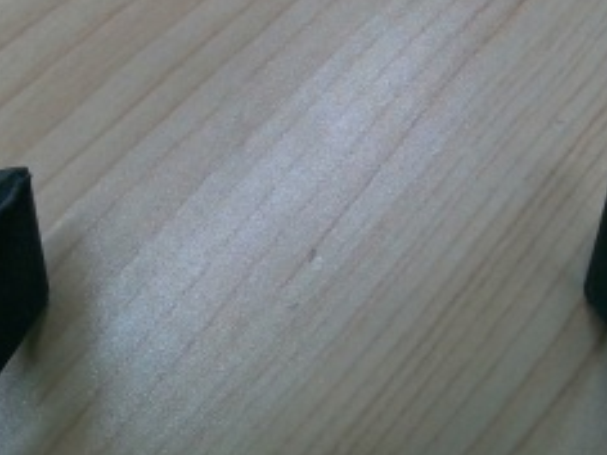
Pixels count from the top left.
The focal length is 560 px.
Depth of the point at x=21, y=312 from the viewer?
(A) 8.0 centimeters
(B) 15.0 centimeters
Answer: A
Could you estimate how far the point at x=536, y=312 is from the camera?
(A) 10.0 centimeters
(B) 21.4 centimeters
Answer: A
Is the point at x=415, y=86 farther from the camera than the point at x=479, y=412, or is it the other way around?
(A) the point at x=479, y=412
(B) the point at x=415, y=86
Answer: B
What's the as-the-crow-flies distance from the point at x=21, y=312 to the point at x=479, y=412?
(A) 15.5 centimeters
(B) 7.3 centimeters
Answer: B
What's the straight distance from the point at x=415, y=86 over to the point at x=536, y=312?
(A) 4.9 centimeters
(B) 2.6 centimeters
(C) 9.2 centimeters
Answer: A
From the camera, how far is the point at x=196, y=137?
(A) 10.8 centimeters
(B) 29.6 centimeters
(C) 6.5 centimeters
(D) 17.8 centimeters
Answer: A
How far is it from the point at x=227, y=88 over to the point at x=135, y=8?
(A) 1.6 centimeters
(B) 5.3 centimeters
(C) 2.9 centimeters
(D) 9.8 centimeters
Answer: C
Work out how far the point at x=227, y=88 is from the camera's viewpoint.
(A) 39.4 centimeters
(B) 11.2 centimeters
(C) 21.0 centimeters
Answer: B
